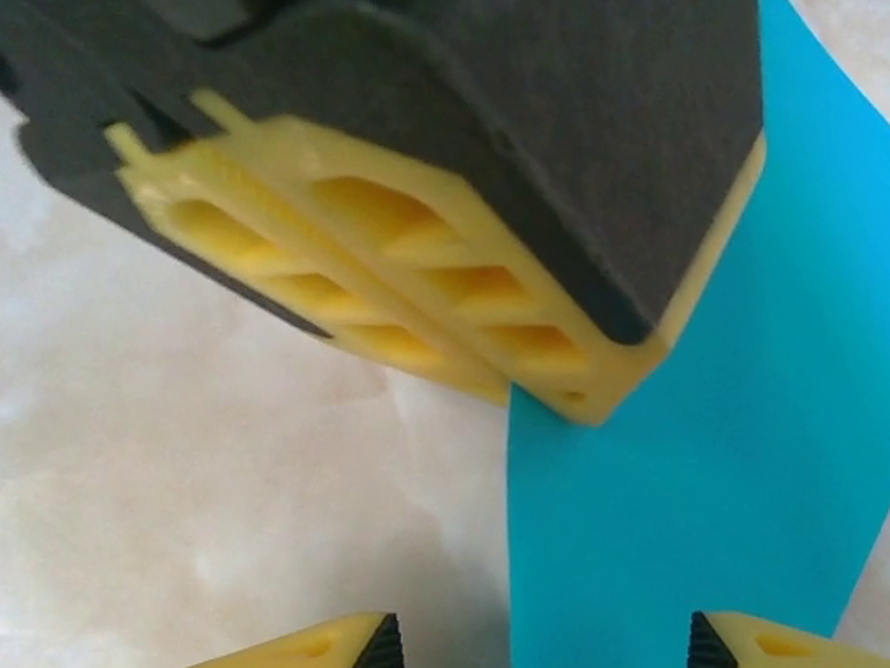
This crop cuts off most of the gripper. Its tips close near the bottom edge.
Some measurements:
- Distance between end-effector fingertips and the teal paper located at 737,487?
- 2.3in.
